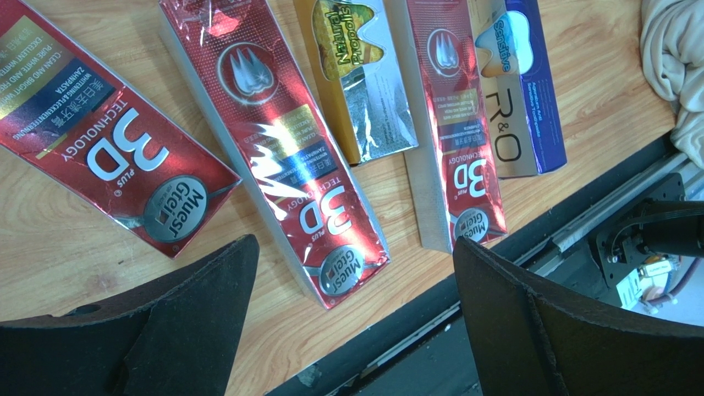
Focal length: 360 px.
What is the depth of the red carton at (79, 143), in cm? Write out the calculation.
Physical span: about 5.5 cm
Endpoints: (53, 177), (127, 84)
Span in pixels = sqrt((127 - 53)^2 + (177 - 84)^2) = 119 px
Distance from the camera = focal length * physical span / span in pixels = 360 * 5.5 / 119 = 16.6 cm
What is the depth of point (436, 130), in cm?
25.5
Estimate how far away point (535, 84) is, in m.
0.288
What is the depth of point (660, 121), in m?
0.461
